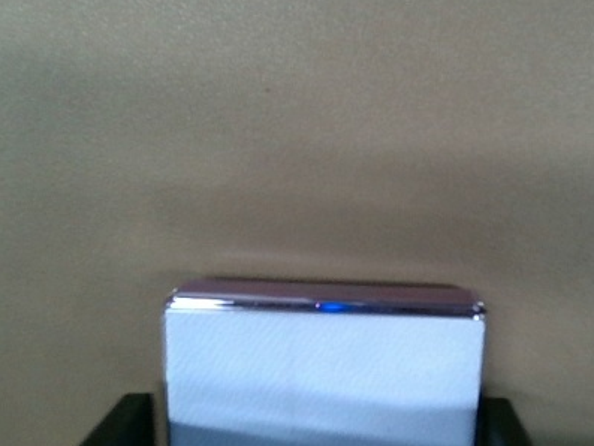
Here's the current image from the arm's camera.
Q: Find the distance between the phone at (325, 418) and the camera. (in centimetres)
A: 13.8 cm
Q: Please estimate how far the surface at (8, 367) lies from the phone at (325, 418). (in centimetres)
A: 9.0 cm
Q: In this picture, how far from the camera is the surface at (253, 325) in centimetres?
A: 13.6 cm
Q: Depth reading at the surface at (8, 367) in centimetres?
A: 16.7 cm
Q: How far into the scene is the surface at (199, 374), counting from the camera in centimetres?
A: 13.9 cm
